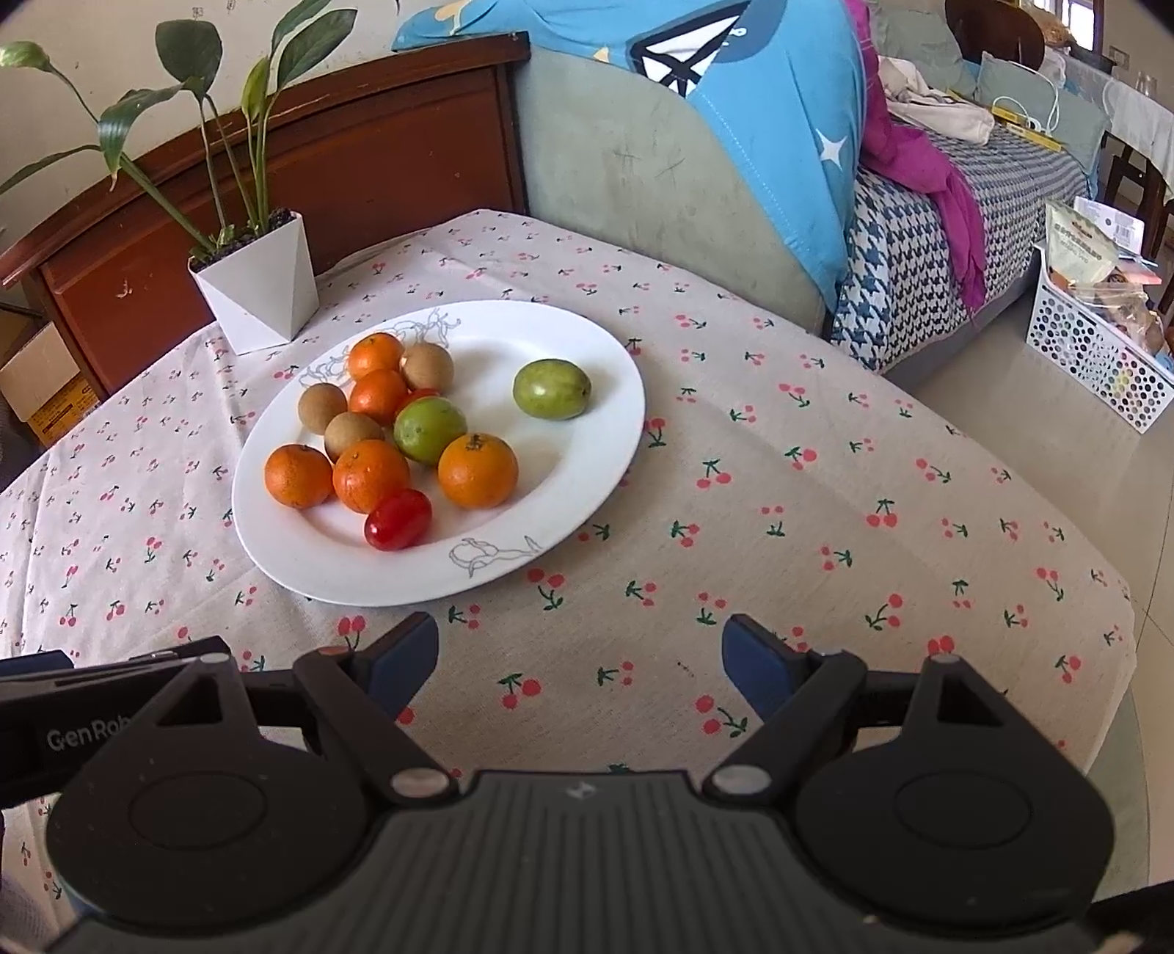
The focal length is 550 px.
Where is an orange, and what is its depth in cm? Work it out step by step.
Position in the image: (478, 465)
Opposite edges: (437, 471), (518, 471)
Apparent size = 518 − 437 = 81 px
True size ≈ 3.2 cm
Distance = focal length × true size ÷ apparent size = 550 × 3.2 ÷ 81 = 21.7 cm
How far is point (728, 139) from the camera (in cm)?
28.3
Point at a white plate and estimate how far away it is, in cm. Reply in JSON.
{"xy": [315, 551], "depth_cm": 20.4}
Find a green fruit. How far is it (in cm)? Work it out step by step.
Position in the image: (552, 389)
Opposite edges: (512, 389), (591, 389)
Apparent size = 591 − 512 = 79 px
True size ≈ 3.6 cm
Distance = focal length × true size ÷ apparent size = 550 × 3.6 ÷ 79 = 25.1 cm
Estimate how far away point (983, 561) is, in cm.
18.1
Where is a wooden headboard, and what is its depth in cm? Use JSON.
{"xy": [397, 144], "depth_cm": 38.3}
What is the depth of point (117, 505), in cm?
25.1
